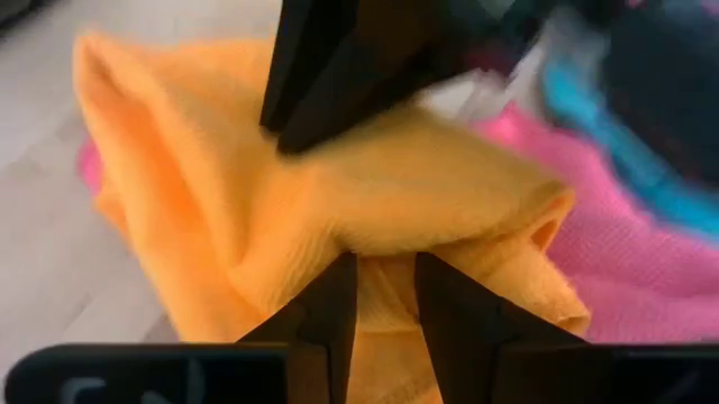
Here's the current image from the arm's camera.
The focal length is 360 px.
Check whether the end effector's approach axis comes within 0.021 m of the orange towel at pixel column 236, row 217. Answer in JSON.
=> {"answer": false}
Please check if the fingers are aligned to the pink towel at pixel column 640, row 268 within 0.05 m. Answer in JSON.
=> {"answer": false}
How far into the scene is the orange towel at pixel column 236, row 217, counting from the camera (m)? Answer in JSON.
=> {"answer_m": 0.119}
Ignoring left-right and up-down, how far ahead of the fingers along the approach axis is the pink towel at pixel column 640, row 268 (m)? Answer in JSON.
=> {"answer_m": 0.010}
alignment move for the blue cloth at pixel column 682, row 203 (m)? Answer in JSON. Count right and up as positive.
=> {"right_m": 0.114, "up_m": 0.008}
